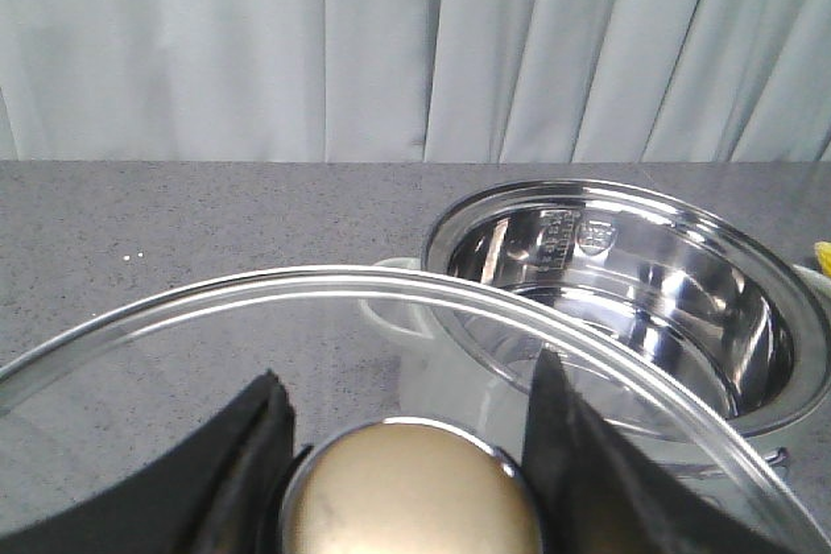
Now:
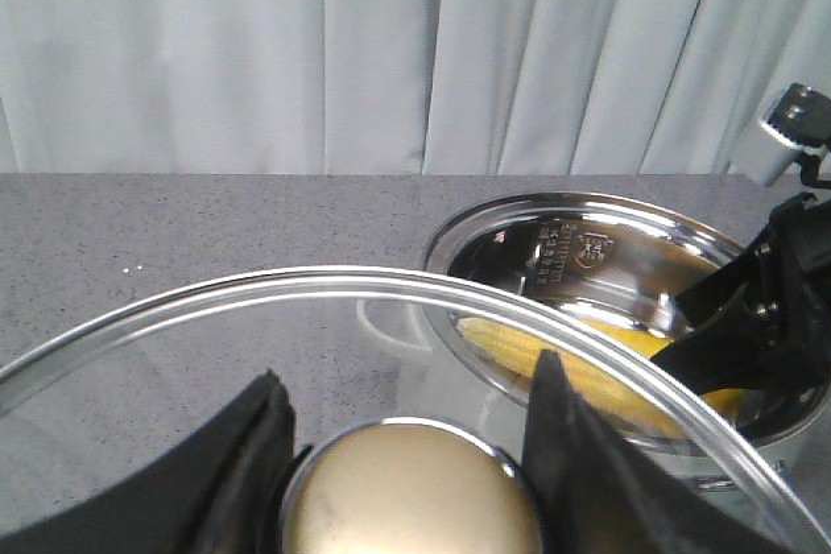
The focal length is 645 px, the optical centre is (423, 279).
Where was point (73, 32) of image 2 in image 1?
[72, 18]
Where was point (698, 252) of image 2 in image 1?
[701, 240]
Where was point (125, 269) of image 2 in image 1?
[126, 257]
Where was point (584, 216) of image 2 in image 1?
[587, 204]
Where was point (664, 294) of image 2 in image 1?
[666, 282]
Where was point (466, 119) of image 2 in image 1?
[467, 107]
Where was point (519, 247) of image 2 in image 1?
[521, 235]
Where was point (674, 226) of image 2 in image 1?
[677, 213]
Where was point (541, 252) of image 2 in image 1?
[543, 240]
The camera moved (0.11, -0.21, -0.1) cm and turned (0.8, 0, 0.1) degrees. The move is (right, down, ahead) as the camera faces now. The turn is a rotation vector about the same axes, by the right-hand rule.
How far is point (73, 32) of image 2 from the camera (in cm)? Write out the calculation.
Match in image 1: (72, 18)
Lens distortion: small
Corrected for the turn = (72, 18) rotated by (-0.8, 0, -0.1) degrees = (73, 29)
Shift in y = 29 - 32 = -3 px, too small to triangulate
Depth by eye ~ 60.6 cm
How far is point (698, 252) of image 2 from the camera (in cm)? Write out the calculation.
Match in image 1: (701, 240)
Lens distortion: small
Corrected for the turn = (701, 240) rotated by (-0.8, 0, -0.1) degrees = (701, 249)
Shift in x = 701 - 698 = 3 px, too small to triangulate
Depth by eye ~ 45.0 cm
